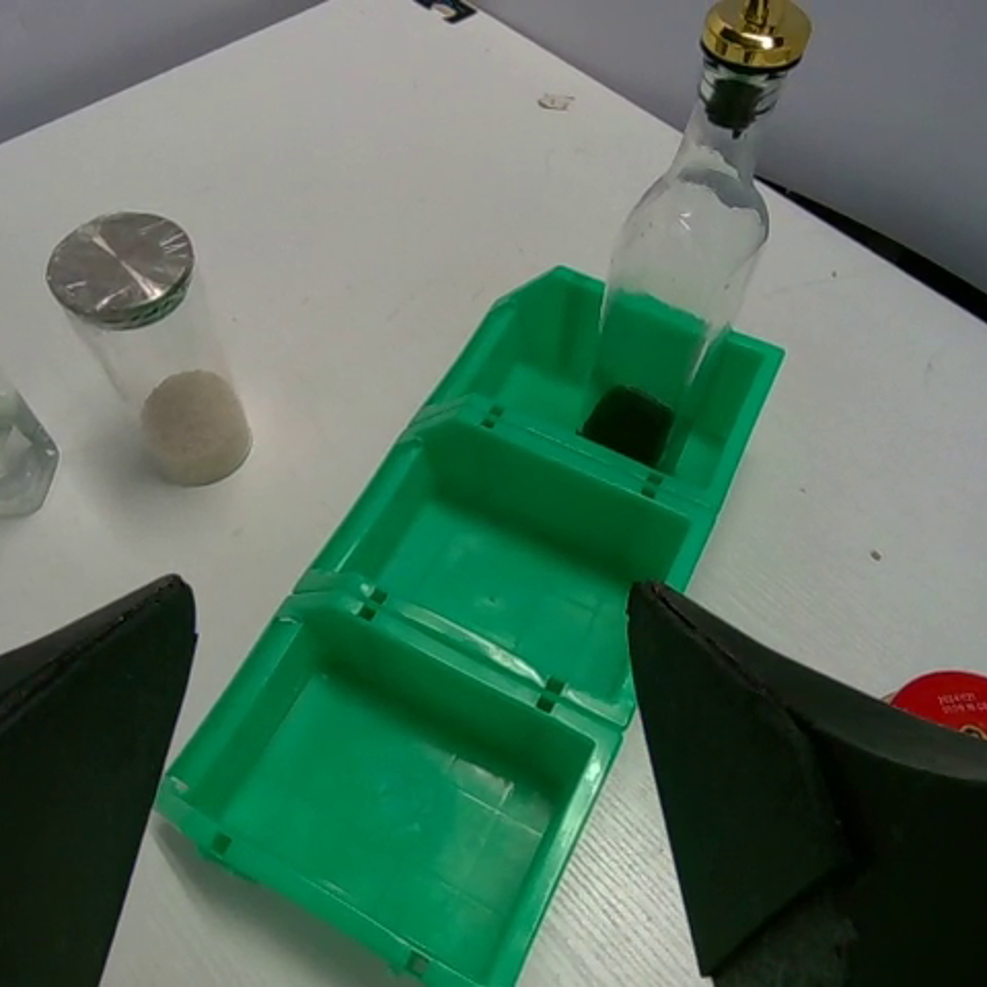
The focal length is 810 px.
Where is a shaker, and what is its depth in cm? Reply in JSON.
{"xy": [122, 272], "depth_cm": 37.8}
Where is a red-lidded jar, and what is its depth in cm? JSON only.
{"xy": [971, 704], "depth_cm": 28.8}
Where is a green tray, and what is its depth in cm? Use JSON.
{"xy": [406, 751], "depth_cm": 41.2}
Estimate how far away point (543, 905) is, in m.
0.305
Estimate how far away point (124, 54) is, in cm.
72.9
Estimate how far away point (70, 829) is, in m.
0.100
